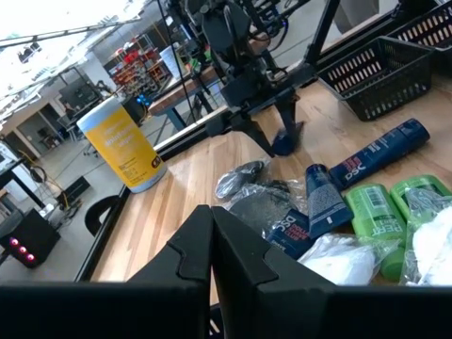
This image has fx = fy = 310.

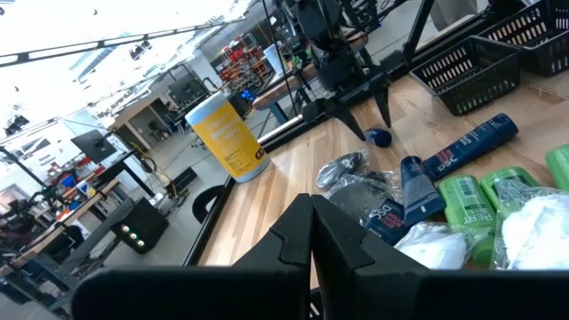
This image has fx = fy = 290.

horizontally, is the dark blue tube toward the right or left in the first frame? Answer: right
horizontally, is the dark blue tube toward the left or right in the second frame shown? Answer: right
